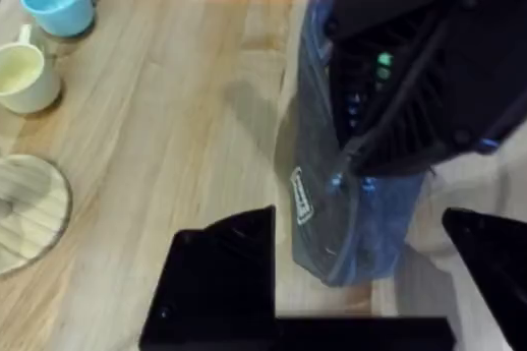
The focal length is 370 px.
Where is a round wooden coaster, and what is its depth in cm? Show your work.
Pixel: (11, 238)
Opposite edges: (7, 272), (22, 155)
Span in the image = sqrt((22 - 7)^2 + (272 - 155)^2) = 118 px
Real span ≈ 9.8 cm
Depth = focal length * real span / span in the image = 370 * 9.8 / 118 = 30.7 cm
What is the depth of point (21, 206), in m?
0.297
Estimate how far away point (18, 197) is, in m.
0.300
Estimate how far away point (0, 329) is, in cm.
27.0
